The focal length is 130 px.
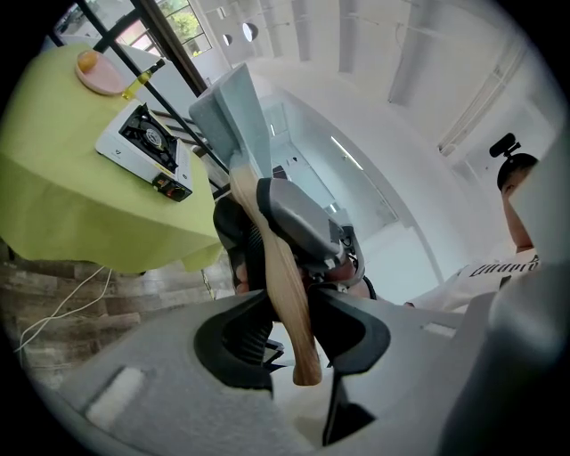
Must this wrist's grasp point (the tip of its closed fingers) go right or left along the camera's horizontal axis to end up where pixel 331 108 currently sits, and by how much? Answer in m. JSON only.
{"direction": "right", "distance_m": 0.642}

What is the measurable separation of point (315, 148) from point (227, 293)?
13.200 feet

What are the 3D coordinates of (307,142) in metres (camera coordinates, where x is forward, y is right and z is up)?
(3.696, 0.589, 2.437)

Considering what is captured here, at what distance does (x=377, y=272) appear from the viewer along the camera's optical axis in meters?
2.17

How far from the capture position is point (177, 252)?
0.45m

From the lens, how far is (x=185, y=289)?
911 mm

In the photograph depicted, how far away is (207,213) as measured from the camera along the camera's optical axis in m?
0.58

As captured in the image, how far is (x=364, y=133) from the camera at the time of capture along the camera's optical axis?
1375 millimetres

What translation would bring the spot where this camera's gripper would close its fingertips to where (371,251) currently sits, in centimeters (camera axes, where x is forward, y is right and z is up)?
(241.9, 175.4, -55.3)

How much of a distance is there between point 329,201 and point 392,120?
2.27 m

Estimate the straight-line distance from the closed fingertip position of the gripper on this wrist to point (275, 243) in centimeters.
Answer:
4.4

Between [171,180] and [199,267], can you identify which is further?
[199,267]

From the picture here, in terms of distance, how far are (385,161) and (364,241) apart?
223.2 centimetres

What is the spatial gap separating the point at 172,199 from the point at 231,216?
1.490 feet

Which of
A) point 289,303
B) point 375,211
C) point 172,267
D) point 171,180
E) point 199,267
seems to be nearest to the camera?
point 289,303

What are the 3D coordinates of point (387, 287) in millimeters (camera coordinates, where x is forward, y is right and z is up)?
(2027, 1864, -1208)

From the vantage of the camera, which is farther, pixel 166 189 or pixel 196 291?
pixel 196 291

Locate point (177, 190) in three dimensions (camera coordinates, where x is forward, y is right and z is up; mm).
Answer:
(359, -362, 108)

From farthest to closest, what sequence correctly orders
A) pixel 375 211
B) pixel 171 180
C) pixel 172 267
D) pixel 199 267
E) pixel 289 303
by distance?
pixel 375 211 → pixel 172 267 → pixel 199 267 → pixel 171 180 → pixel 289 303

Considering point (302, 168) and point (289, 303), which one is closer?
point (289, 303)

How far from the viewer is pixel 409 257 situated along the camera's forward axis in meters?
2.05

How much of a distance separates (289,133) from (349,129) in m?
2.96

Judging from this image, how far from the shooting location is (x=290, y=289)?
8.9cm

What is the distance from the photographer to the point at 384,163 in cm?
123.1

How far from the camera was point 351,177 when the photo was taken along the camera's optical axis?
3102 millimetres

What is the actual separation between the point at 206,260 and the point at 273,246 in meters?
0.72

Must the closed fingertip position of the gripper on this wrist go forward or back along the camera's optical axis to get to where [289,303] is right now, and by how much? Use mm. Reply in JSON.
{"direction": "back", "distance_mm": 22}
